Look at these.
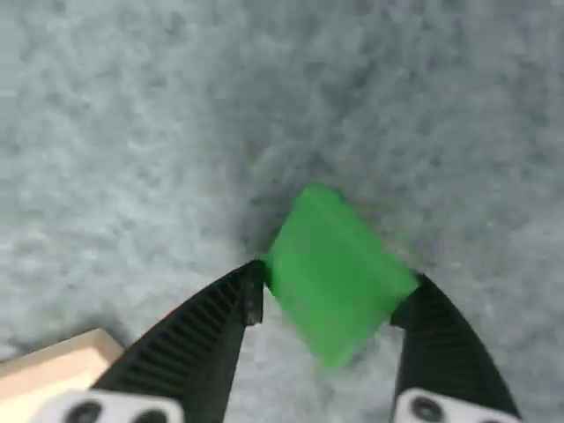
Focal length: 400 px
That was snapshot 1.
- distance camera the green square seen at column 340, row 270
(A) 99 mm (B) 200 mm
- A
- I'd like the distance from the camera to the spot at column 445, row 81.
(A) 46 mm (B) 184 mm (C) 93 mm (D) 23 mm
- C
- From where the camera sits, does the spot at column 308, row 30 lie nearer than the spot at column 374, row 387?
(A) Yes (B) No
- A
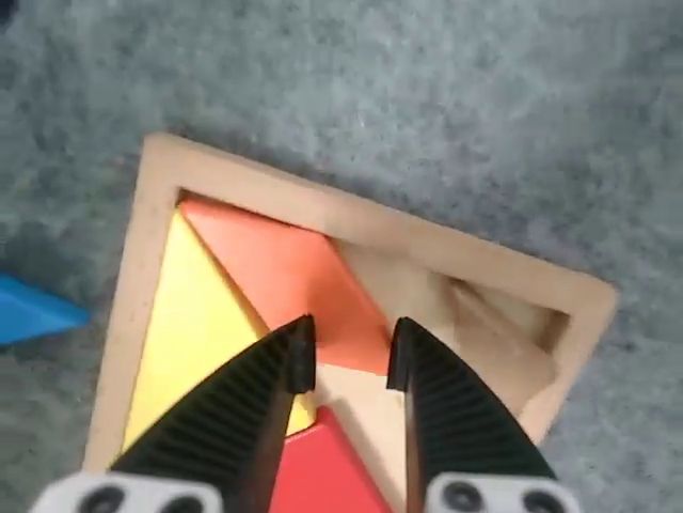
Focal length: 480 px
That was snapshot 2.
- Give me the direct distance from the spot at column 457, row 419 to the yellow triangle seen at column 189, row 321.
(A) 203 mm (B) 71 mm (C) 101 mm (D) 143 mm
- B
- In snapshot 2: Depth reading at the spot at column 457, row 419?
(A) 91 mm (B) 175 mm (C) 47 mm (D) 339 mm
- A
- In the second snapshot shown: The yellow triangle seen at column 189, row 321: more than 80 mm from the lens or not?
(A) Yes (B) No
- A
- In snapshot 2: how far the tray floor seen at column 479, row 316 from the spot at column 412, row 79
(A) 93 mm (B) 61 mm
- B
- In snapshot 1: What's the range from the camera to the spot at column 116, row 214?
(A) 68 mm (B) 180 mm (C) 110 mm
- C
